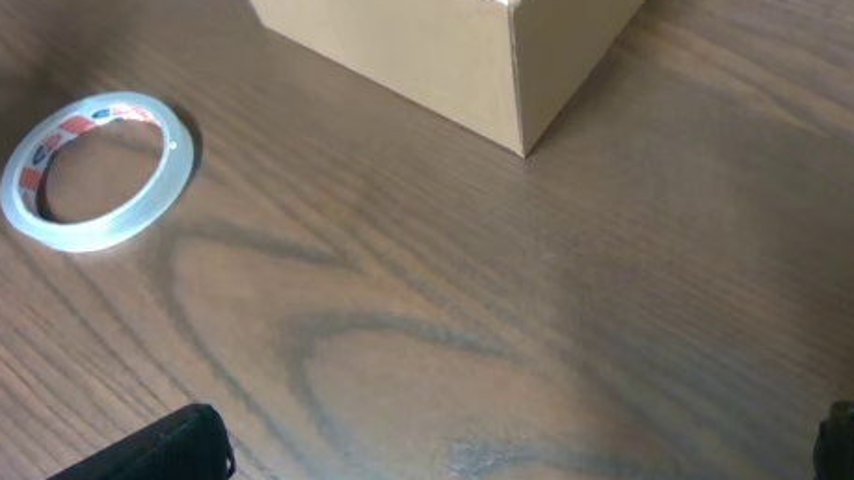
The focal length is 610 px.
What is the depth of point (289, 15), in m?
0.34
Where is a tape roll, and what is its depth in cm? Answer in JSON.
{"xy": [90, 235], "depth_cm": 29.8}
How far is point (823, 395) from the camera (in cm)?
24.7
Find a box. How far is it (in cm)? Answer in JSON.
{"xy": [492, 58], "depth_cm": 25.6}
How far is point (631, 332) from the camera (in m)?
0.27
